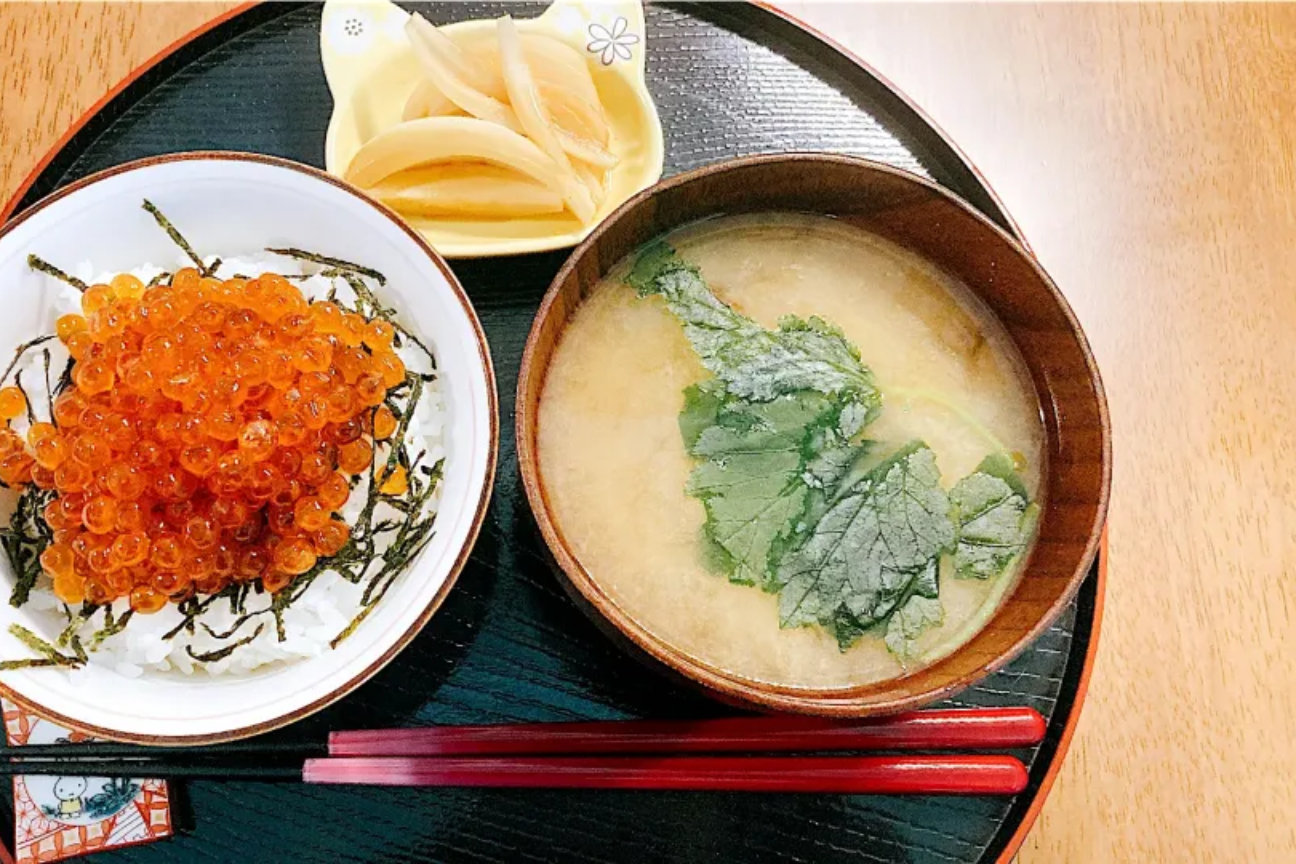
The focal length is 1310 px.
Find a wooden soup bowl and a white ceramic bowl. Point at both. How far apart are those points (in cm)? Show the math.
Wooden soup bowl: pixel (968, 264), depth ~ 27.1 cm
White ceramic bowl: pixel (23, 312), depth ~ 27.5 cm
Offset across the image ~ 19.7 cm
Depth offset = 27.5 - 27.1 = 0.4 cm
Straight-line distance = sqrt(offset across the image**2 + depth offset**2) = sqrt(19.7**2 + 0.4**2) = 19.7 cm
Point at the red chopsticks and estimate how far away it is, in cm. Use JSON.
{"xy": [602, 757], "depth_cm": 27.2}
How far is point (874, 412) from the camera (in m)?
0.265
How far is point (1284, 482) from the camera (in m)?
0.320
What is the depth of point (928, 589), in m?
0.256
